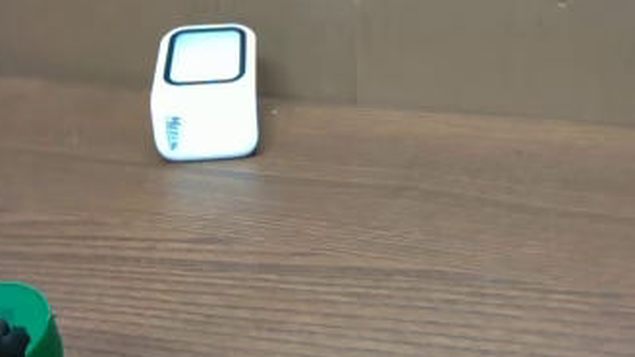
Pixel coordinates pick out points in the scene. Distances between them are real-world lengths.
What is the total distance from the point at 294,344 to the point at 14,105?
0.491 metres

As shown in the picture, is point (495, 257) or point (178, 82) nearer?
point (495, 257)

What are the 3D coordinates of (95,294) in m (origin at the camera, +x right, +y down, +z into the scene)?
(-0.139, 0.072, 0.409)

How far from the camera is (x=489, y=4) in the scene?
0.564m

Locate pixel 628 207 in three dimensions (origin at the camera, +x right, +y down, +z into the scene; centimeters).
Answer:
(23.5, 2.2, 46.2)

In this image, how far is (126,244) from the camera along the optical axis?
45.6cm

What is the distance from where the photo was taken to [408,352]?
35.3cm

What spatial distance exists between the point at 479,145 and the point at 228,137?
0.736 ft

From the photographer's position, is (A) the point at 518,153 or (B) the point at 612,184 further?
(A) the point at 518,153

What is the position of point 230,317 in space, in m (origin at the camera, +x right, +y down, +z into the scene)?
(-0.051, 0.082, 0.384)

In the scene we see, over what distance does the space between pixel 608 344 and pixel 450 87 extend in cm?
32.7

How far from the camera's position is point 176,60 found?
0.567 meters

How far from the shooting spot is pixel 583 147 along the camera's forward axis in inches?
21.59

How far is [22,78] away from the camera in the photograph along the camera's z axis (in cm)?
76.8

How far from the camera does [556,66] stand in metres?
0.573

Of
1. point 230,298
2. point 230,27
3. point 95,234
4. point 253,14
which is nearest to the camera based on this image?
point 230,298

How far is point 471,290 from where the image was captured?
392 millimetres

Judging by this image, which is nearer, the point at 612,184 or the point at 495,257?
the point at 495,257

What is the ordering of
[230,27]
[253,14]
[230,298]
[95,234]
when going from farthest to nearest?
1. [253,14]
2. [230,27]
3. [95,234]
4. [230,298]

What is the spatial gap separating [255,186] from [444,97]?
0.741 feet

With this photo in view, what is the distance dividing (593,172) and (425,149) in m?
0.143

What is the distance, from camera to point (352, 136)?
0.589 meters

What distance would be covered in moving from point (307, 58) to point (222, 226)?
25.0 cm
